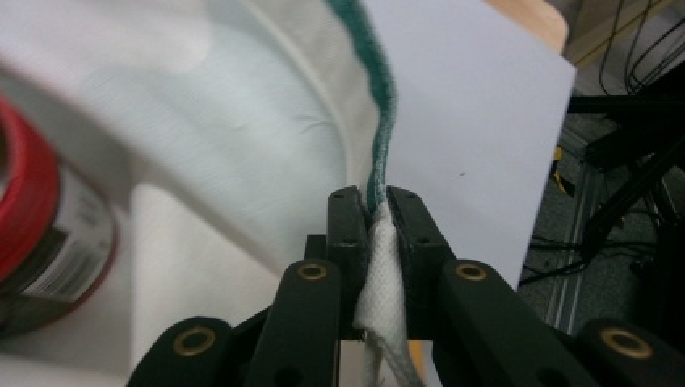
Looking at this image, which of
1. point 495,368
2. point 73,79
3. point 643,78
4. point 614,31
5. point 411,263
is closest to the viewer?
point 495,368

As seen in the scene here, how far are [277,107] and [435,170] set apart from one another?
0.318ft

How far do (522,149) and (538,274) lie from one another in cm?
85.9

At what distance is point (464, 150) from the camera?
0.716ft

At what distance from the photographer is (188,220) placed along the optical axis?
146mm

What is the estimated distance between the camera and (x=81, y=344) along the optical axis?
0.130 metres

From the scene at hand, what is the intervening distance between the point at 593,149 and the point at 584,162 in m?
0.048

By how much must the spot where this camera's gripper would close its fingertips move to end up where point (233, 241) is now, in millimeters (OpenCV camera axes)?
(-55, 14, 38)

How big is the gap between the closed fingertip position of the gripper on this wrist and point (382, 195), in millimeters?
8

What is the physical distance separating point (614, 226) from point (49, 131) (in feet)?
4.429

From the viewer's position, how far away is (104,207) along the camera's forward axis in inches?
5.30

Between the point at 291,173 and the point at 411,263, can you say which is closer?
the point at 411,263

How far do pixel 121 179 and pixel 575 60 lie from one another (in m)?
1.522

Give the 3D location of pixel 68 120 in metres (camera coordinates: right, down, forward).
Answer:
(-0.121, -0.032, 0.154)

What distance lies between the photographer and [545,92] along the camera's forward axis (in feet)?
0.854

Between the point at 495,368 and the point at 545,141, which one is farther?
the point at 545,141

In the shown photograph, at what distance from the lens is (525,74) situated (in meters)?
0.261

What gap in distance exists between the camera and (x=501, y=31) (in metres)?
0.270

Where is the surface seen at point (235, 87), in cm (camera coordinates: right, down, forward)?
(-5.4, -5.3, 17.8)

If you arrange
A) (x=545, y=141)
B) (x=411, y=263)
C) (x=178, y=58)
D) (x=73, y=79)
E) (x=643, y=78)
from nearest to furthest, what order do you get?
(x=411, y=263)
(x=73, y=79)
(x=178, y=58)
(x=545, y=141)
(x=643, y=78)

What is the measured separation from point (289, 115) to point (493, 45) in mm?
178

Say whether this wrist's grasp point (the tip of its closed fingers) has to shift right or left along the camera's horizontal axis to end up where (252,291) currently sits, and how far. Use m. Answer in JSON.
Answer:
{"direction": "left", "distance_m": 0.045}

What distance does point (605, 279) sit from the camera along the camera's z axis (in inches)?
39.34

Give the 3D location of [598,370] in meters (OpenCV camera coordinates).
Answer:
(0.039, 0.027, 0.052)

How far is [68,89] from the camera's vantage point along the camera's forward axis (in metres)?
0.148

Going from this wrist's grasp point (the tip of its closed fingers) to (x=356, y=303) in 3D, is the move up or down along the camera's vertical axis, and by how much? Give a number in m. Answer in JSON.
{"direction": "down", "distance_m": 0.018}

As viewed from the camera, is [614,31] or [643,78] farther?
[643,78]
